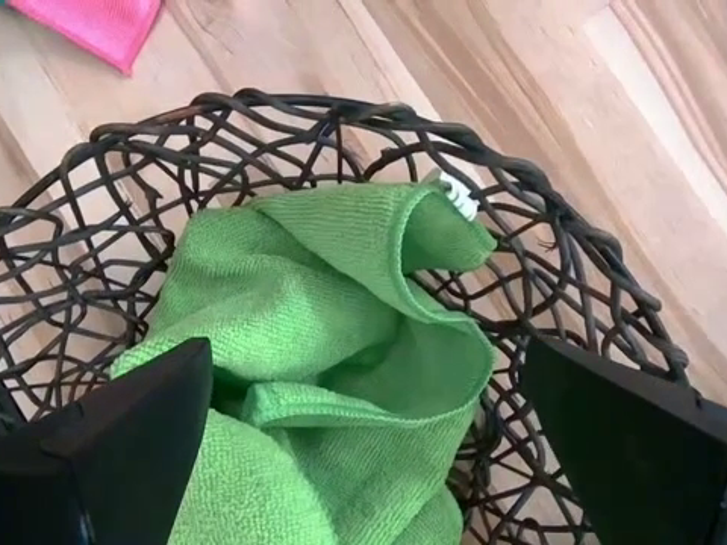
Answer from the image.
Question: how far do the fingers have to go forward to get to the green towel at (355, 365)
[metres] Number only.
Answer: 0.111

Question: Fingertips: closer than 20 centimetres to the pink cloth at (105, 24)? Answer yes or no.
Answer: No.

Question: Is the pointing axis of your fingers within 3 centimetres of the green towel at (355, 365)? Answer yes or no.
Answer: No.

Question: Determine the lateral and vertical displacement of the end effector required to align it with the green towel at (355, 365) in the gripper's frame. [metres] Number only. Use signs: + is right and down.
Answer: (0.001, 0.069)

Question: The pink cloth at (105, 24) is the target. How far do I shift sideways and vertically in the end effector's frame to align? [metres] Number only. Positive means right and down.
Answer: (-0.146, -0.093)

